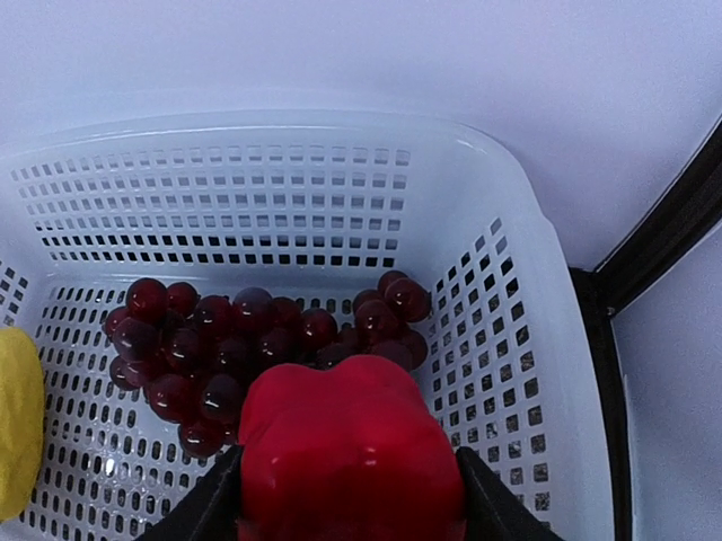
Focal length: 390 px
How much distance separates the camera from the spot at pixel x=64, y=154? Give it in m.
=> 0.173 metres
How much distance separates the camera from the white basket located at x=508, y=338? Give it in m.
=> 0.145 metres
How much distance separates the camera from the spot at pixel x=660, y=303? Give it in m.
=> 0.244 metres
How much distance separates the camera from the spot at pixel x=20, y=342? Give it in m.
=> 0.168 metres
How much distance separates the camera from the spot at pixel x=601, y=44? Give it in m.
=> 0.135 metres
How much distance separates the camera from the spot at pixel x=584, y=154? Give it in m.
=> 0.193 metres
